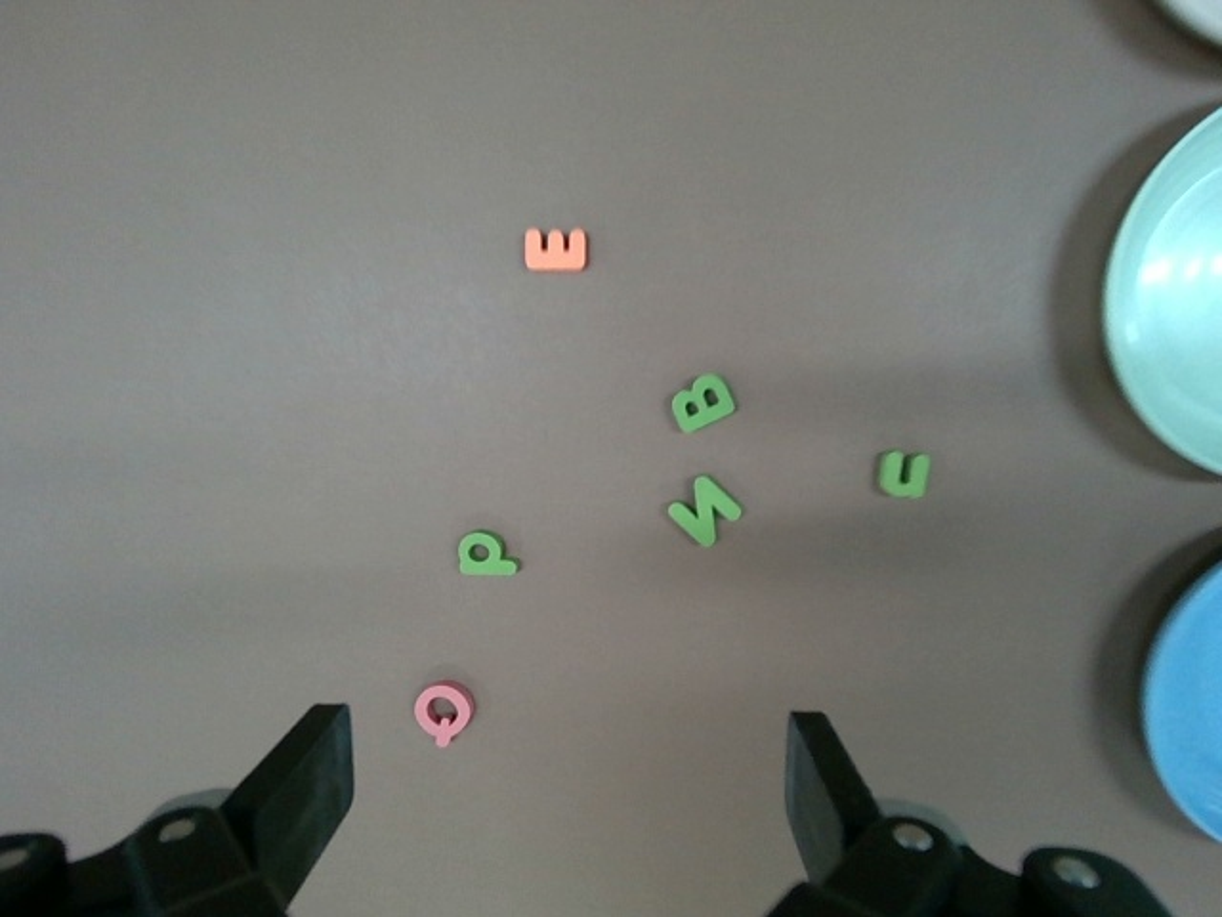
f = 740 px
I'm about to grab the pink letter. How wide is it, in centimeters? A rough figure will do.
The pink letter: about 4 cm.

